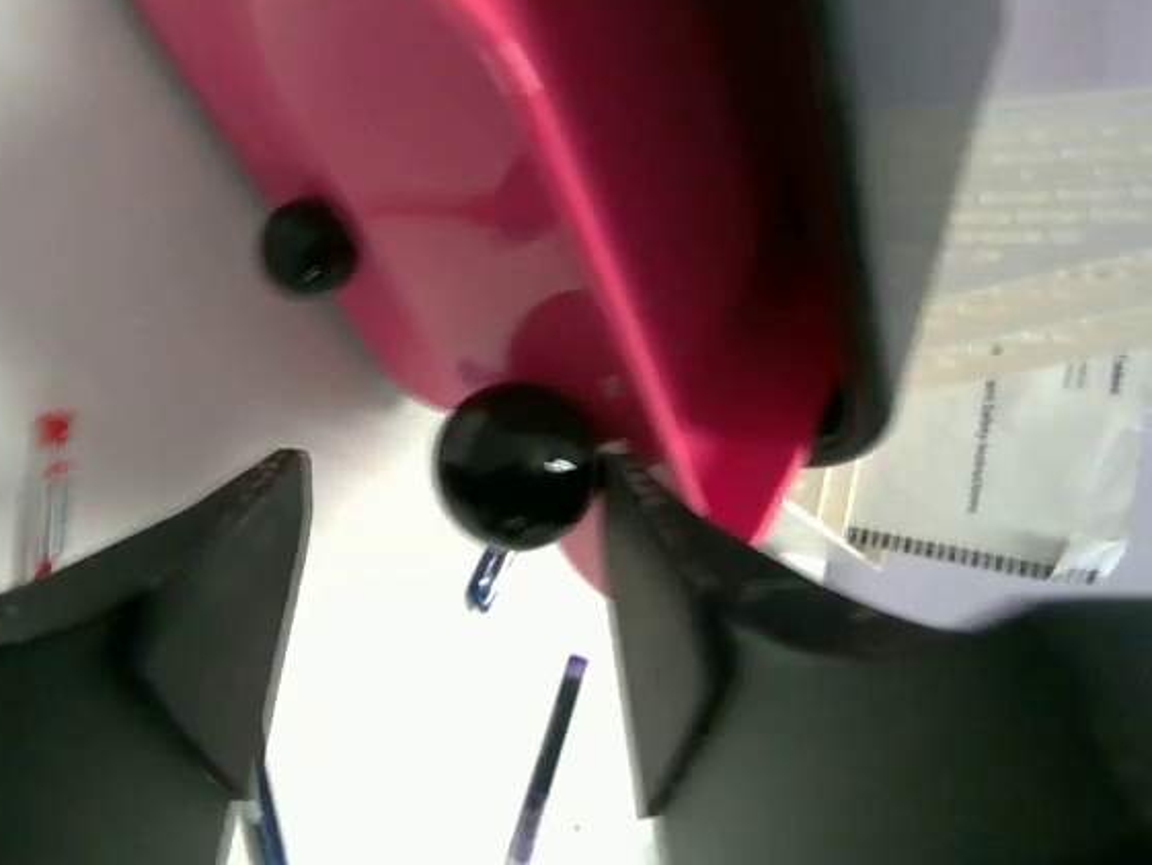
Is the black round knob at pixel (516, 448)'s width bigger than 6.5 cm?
Nope
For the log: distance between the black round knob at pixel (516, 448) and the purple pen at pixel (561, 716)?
36.6 cm
